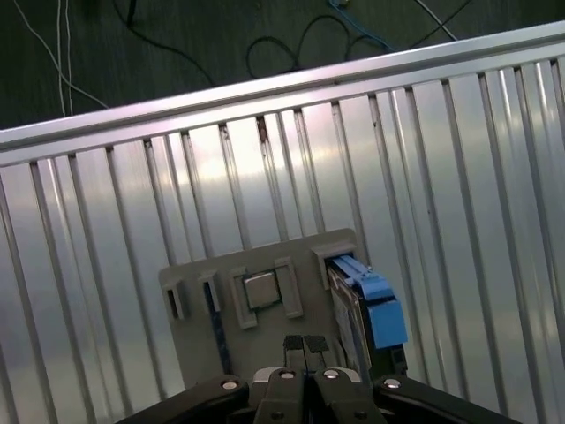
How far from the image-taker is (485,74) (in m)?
0.369

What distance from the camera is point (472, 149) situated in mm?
372

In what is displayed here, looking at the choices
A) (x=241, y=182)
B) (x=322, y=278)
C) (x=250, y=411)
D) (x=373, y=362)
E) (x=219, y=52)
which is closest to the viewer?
(x=250, y=411)

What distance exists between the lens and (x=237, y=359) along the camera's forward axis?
36.3 centimetres

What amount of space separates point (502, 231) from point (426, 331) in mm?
135

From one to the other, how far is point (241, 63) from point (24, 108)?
29.60 inches

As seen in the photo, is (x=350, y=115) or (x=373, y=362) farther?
(x=350, y=115)

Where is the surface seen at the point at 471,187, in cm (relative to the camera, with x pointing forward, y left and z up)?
(37.3, -20.5, 3.0)

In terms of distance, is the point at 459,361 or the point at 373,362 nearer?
the point at 373,362

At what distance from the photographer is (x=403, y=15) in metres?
1.197

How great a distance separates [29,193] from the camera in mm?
360

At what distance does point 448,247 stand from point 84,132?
1.327 feet

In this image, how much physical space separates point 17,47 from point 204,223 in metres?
1.275

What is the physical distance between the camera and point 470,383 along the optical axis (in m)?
0.378

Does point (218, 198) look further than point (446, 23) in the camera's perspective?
No

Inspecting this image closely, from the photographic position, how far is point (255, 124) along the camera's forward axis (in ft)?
1.199

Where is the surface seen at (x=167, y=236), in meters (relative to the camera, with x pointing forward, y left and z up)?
(0.367, 0.119, -0.021)

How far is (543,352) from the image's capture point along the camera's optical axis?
1.244ft

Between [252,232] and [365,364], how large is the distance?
0.592 feet

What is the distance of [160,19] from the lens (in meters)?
1.172

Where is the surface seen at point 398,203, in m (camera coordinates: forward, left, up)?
(0.372, -0.125, 0.013)

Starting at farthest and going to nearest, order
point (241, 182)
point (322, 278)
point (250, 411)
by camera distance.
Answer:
point (241, 182) → point (322, 278) → point (250, 411)

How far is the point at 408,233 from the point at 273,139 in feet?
0.574
